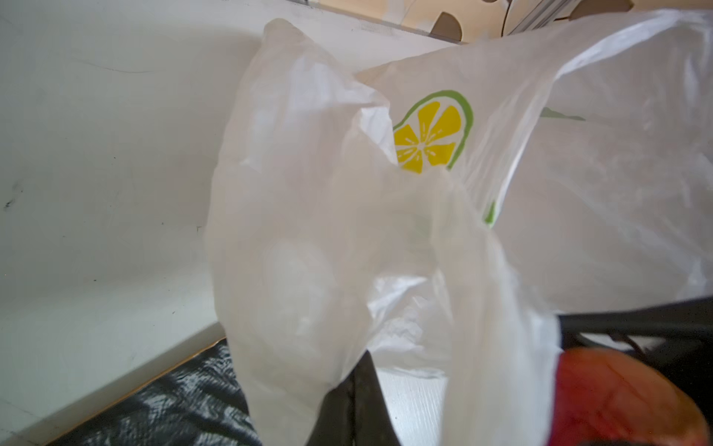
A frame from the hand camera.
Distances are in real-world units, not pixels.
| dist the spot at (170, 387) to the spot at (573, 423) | 256 millimeters |
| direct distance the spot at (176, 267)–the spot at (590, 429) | 294 millimeters |
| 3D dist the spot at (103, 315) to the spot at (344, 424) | 241 millimeters |
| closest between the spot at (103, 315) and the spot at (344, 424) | the spot at (344, 424) |
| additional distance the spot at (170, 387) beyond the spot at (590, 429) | 82 millimeters |
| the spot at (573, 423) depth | 113 millimeters |
